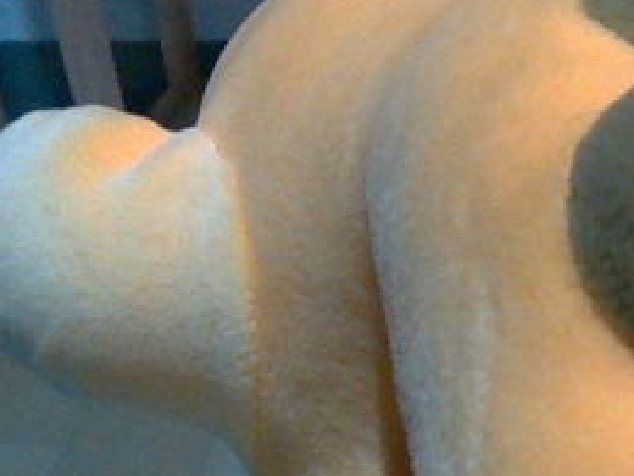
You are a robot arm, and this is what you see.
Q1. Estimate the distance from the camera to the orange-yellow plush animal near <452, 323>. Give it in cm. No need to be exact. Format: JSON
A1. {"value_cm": 7}

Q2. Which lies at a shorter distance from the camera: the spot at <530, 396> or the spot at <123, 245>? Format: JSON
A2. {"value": "spot at <530, 396>"}

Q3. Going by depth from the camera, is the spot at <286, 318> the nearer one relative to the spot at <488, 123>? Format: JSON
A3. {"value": false}

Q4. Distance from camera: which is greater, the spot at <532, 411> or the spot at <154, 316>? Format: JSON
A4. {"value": "spot at <154, 316>"}

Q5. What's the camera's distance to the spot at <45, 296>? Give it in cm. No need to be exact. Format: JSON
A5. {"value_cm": 14}

